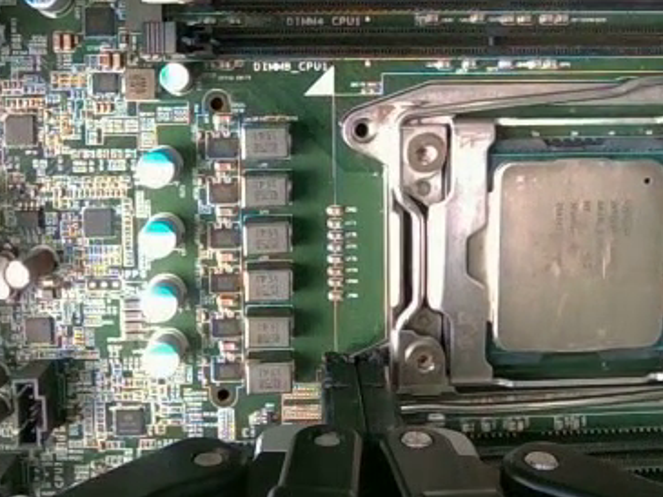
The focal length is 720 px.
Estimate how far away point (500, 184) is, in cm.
15.7
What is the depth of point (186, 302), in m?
0.163
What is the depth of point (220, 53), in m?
0.159
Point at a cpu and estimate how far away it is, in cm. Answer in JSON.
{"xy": [585, 253], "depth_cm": 15.8}
